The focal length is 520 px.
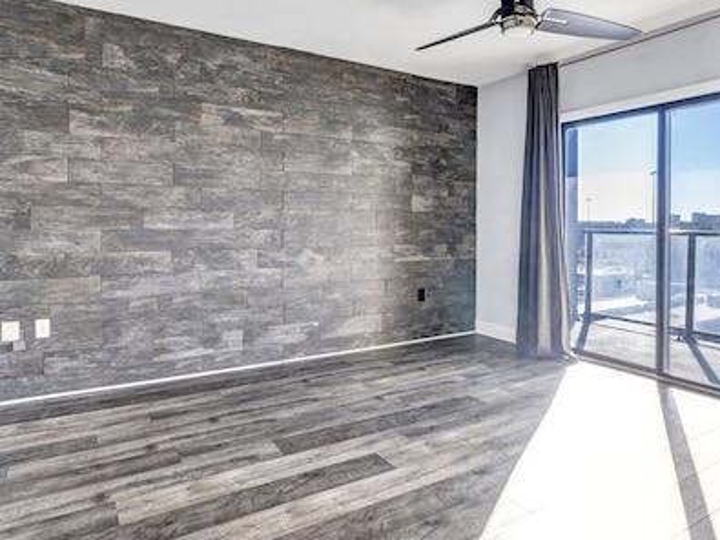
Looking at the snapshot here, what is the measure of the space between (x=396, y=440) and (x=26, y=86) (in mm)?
3072

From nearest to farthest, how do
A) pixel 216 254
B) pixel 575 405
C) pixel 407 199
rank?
pixel 575 405
pixel 216 254
pixel 407 199

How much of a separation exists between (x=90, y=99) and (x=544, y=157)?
3397 millimetres

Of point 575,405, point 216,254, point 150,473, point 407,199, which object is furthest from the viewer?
point 407,199

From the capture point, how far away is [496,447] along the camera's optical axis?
8.82ft

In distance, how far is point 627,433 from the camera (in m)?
2.82

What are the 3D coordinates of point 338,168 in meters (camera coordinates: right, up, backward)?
(-0.17, 0.87, -4.38)

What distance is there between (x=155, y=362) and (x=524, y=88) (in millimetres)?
3829

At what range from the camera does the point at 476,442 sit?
2759 millimetres

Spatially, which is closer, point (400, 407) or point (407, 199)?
point (400, 407)

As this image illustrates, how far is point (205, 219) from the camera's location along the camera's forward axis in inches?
153

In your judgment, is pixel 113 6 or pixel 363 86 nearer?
pixel 113 6

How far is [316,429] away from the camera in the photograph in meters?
2.98

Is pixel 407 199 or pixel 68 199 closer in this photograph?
pixel 68 199

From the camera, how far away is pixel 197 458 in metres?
2.67

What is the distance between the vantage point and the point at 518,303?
460 cm

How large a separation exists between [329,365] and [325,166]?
1.62 metres

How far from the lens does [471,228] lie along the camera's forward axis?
5.20 metres

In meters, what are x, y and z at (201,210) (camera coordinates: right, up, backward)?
(-1.13, 0.44, -3.87)

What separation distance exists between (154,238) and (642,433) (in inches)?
131

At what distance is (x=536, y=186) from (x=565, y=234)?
48cm

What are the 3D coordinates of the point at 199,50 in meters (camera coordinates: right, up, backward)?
(-1.15, 1.61, -3.77)

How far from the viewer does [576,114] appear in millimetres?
4097
